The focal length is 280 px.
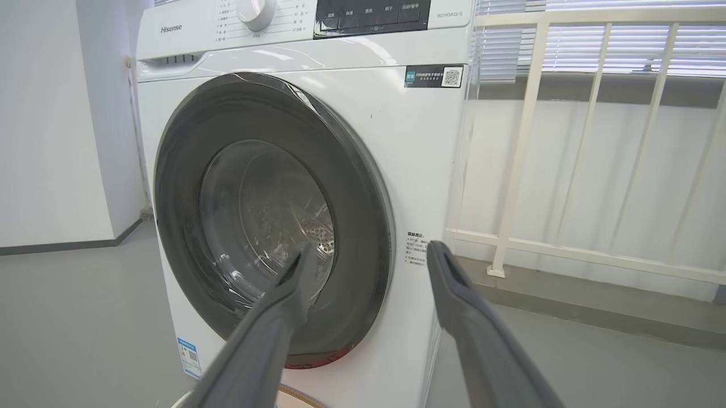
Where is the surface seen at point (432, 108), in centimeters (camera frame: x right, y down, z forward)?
(8.5, -14.3, 33.6)

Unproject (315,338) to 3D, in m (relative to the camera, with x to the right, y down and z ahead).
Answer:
(-0.076, 0.181, 0.451)

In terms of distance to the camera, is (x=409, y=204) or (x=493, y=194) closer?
(x=409, y=204)

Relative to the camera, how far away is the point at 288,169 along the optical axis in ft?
1.500

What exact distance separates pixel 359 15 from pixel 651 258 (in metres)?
1.450

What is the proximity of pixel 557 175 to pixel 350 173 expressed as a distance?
117.6 cm

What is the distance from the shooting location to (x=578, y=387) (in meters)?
0.761

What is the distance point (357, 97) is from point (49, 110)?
1.888 m

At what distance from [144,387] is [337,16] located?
37.00 inches

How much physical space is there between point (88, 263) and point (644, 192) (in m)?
2.519

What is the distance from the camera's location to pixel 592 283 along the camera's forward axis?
121.5 cm

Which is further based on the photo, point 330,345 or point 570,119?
point 570,119

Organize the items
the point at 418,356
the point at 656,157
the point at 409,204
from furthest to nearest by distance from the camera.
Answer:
the point at 656,157
the point at 418,356
the point at 409,204

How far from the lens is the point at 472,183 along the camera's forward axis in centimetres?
128.0

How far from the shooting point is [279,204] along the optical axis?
0.503 metres

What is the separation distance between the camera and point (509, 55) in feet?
3.571

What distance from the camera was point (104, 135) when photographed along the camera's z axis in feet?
4.913

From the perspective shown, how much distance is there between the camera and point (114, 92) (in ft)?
5.141

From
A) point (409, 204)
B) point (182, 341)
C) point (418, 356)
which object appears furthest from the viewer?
point (182, 341)

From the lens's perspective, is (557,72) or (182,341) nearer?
(182,341)

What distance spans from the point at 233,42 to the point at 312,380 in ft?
1.974

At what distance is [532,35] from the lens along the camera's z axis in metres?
1.010

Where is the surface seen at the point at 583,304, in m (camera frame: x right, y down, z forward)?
(0.852, 0.298, 1.050)
